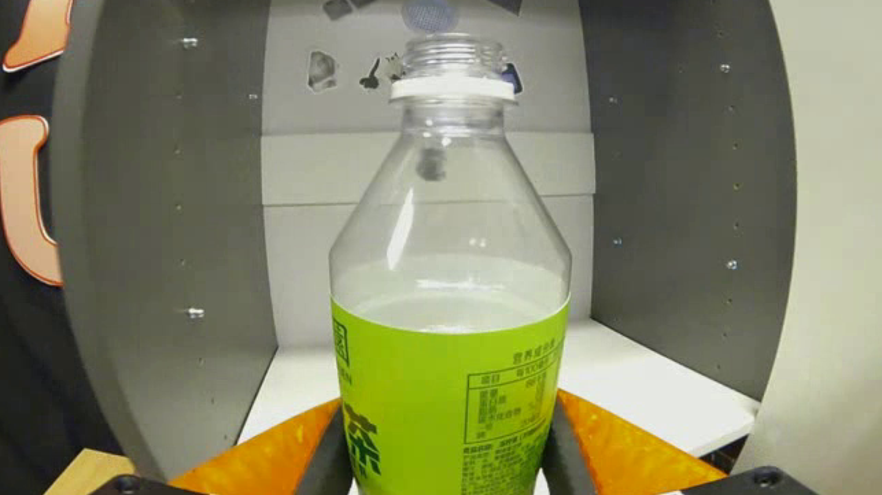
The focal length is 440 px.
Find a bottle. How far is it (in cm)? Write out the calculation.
Pixel: (450, 252)
Edge pixels: (332, 309), (567, 309)
Apparent size = 567 - 332 = 235 px
Actual size ≈ 5.6 cm
Distance from the camera = focal length · actual size / apparent size = 440 · 5.6 / 235 = 10.5 cm
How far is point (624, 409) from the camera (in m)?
0.26
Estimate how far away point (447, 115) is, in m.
0.11
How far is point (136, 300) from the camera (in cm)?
14.7
